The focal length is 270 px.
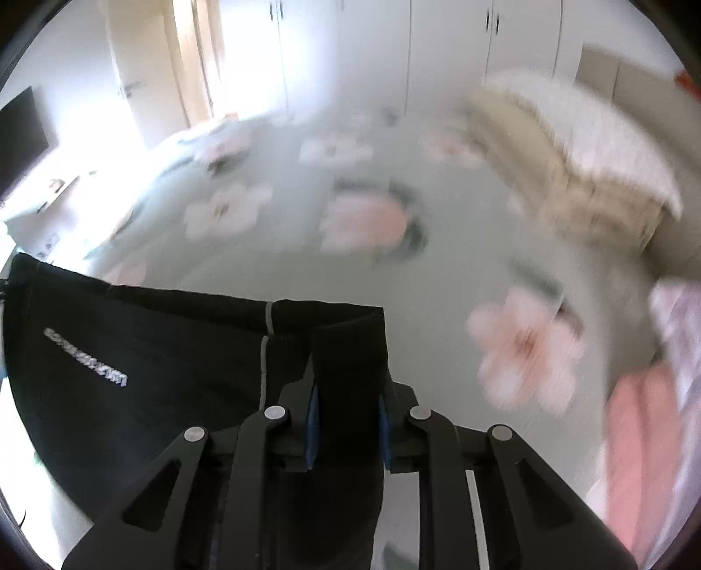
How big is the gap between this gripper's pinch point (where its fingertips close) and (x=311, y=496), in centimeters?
6.6

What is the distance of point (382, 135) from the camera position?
71.6cm

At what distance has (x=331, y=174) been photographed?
0.562 meters

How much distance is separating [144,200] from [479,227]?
824 millimetres

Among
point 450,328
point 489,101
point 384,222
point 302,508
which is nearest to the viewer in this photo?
point 302,508

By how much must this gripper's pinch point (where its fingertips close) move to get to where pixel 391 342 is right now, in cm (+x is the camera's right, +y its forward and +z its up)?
(4.9, 18.9, -2.2)

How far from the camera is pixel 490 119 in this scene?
1.997 feet

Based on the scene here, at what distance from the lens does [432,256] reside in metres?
0.404

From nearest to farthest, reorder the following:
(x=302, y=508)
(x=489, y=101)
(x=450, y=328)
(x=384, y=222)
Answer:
(x=302, y=508) < (x=450, y=328) < (x=384, y=222) < (x=489, y=101)

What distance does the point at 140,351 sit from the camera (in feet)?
0.794

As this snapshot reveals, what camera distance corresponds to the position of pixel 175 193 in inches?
21.80

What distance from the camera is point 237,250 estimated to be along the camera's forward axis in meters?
0.417

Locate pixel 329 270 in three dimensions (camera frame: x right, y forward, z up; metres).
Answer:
(-0.029, 0.387, 0.032)

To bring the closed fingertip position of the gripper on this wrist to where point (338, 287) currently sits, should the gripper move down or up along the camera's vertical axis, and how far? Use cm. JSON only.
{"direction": "up", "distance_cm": 4.3}

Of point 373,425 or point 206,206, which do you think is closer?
point 373,425

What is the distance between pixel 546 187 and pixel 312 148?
23.17 inches

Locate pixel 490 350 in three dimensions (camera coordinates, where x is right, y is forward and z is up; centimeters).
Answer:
(18.0, 30.7, -7.3)

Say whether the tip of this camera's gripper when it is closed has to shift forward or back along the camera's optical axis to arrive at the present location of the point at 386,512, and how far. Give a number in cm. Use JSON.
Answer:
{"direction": "forward", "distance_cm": 7.3}

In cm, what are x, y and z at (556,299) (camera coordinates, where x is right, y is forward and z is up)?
(33.9, 35.0, -1.1)

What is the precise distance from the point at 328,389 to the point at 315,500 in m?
0.055

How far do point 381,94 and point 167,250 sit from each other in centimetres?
150.8

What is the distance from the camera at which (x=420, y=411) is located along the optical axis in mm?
80

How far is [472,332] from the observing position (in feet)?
1.064

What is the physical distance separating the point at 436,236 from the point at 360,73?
4.673ft

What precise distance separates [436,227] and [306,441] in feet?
1.442

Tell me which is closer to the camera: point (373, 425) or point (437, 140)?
point (373, 425)

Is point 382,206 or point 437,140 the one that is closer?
point 382,206
